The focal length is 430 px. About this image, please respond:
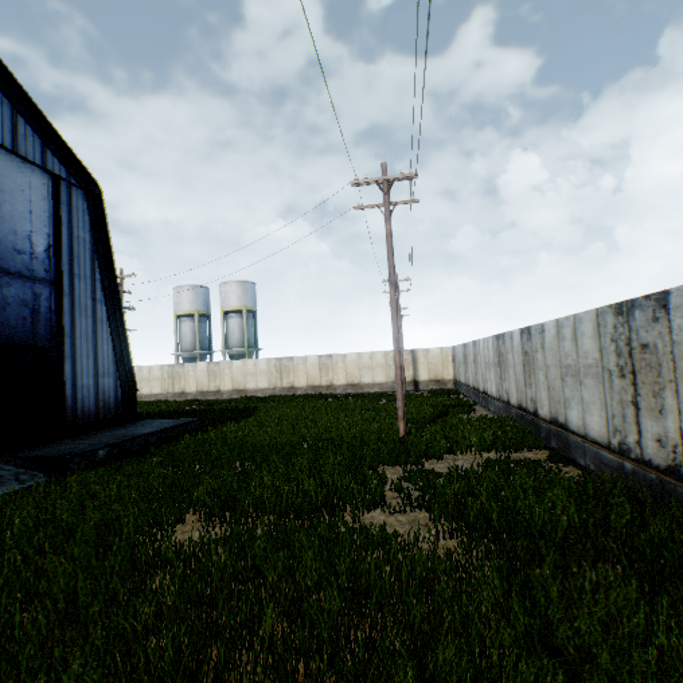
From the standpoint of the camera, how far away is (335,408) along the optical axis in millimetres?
23664

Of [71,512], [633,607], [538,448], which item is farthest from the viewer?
[538,448]

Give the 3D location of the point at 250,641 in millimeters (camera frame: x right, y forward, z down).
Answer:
(-882, 4144, 2905)

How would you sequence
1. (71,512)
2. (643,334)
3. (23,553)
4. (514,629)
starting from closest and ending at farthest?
(514,629) → (23,553) → (643,334) → (71,512)

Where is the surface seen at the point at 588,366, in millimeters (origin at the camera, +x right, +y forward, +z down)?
(5495, 9815, 559)

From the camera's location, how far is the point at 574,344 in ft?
34.4

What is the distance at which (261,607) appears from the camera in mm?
4614

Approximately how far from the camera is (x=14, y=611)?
15.0 ft

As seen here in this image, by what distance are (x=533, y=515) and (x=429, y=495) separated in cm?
260

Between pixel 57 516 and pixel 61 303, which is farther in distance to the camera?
pixel 61 303

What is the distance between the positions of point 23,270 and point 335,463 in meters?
13.6

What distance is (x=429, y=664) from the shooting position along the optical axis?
3804 millimetres

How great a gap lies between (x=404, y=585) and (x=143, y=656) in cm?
291

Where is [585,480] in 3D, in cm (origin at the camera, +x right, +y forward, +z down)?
(459, 829, 263)

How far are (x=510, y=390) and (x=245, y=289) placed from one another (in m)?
35.8

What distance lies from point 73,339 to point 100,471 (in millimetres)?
8194

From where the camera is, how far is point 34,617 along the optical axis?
15.9 ft

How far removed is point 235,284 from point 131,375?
27745 millimetres

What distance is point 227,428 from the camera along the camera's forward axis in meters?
18.7

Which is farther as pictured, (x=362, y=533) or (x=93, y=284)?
(x=93, y=284)

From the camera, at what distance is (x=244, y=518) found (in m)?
7.69

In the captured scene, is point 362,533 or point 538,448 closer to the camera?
point 362,533

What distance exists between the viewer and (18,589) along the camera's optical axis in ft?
17.5
